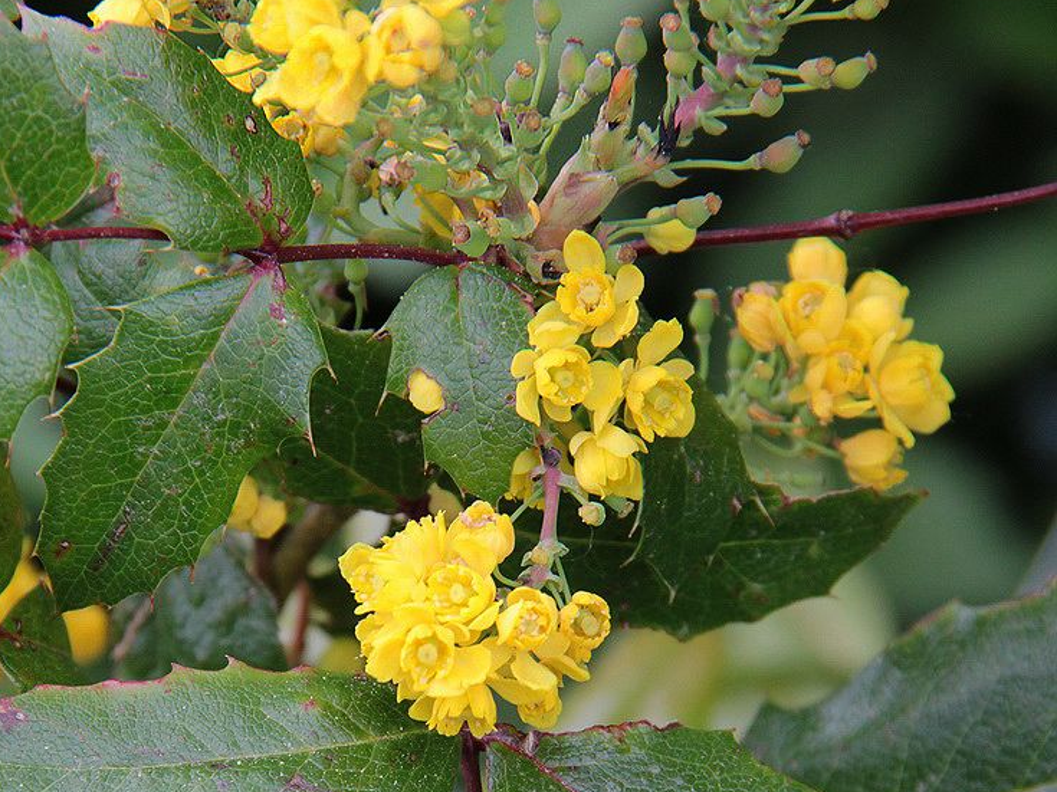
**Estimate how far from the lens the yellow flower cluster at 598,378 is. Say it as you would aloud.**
Twenty-four centimetres.

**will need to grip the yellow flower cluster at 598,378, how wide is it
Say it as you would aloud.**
Two centimetres.

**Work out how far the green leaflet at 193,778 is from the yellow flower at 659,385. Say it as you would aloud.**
Six centimetres.

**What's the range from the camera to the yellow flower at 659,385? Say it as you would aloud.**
Twenty-five centimetres.

